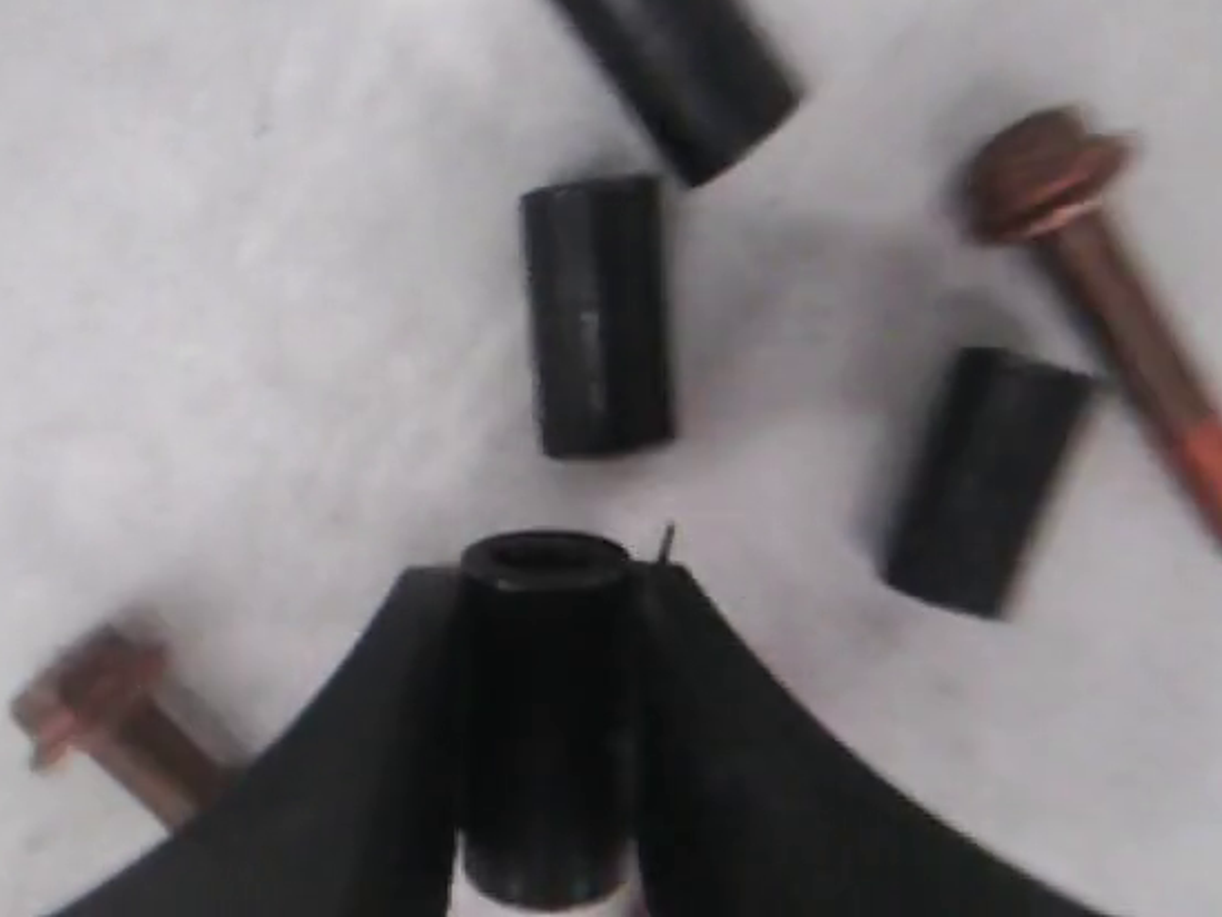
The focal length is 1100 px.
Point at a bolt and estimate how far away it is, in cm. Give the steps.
Position in the image: (94, 706)
Edge pixels: (69, 650), (156, 818)
Apparent span = √((156 − 69)² + (818 − 650)²) = 189 px
True span ≈ 2.6 cm
Depth = focal length × true span / apparent span = 1100 × 2.6 / 189 = 15.1 cm
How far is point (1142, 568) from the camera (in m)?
0.180
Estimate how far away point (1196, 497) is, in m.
0.170
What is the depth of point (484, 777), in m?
0.104
